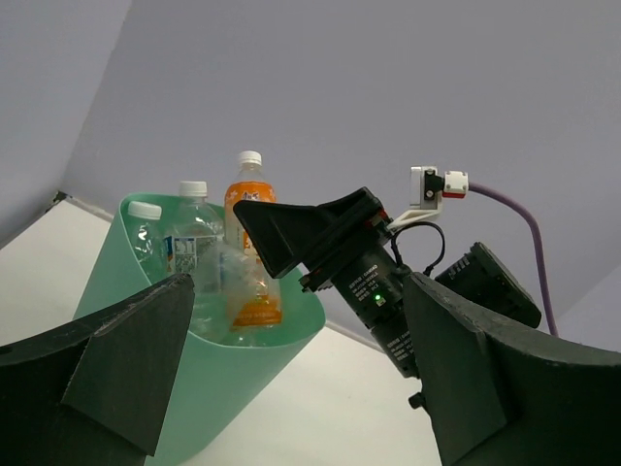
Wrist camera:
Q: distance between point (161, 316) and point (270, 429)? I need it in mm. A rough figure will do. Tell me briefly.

About 537 mm.

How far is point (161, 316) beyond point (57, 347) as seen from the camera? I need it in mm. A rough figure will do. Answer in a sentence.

Point (161, 316) is 42 mm farther back.

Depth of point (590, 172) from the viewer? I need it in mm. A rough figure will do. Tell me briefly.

Somewhere near 821 mm.

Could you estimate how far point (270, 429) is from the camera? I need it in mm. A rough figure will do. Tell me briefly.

About 583 mm.

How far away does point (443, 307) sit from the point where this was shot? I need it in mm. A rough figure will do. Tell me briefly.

Approximately 108 mm.

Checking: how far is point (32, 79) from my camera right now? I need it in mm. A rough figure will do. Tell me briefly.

Estimated at 450 mm.

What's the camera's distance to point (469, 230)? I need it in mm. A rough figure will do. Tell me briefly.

Depth: 874 mm.

